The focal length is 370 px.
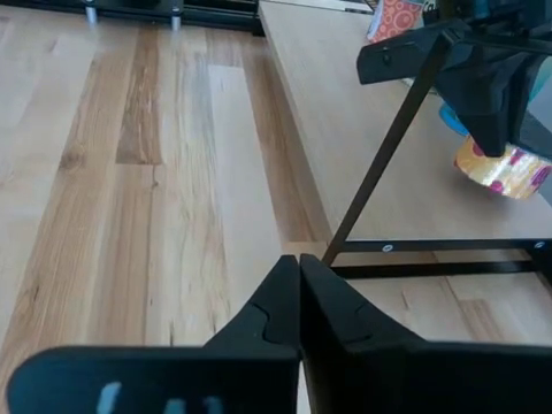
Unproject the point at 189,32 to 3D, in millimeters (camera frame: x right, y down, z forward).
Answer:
(-119, -237, 498)

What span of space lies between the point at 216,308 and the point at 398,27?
40.0 centimetres

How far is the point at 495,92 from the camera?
9.53 inches

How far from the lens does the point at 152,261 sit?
25.7cm

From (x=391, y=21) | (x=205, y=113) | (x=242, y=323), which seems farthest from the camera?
(x=391, y=21)

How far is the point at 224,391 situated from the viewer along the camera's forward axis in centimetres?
3.3

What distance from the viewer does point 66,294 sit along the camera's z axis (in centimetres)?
22.7

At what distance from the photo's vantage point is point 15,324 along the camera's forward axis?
20.8 cm

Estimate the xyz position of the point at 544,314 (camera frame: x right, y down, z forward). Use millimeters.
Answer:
(207, 83, 296)

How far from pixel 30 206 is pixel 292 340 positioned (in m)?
0.277

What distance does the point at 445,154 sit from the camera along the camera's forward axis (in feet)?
1.110

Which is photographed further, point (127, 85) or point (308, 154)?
point (127, 85)

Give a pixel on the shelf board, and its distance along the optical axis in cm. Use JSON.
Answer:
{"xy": [404, 173], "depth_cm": 30.9}

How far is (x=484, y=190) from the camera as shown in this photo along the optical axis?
31.5cm

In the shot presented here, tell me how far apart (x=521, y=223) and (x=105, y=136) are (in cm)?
35.8

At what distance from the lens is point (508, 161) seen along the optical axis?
0.937 ft

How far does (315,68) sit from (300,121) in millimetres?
105

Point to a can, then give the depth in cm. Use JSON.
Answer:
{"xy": [503, 170], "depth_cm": 28.8}

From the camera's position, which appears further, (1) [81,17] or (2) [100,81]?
(1) [81,17]
